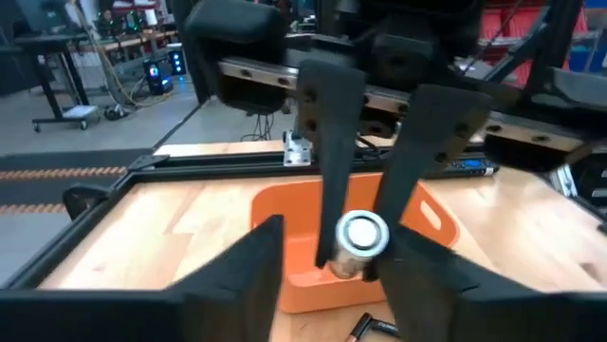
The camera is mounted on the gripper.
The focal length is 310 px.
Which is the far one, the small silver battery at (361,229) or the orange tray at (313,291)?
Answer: The orange tray.
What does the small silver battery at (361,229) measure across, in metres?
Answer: That'd be about 0.016 metres.
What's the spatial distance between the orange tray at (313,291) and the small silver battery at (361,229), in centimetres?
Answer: Straight line: 20.8 centimetres.
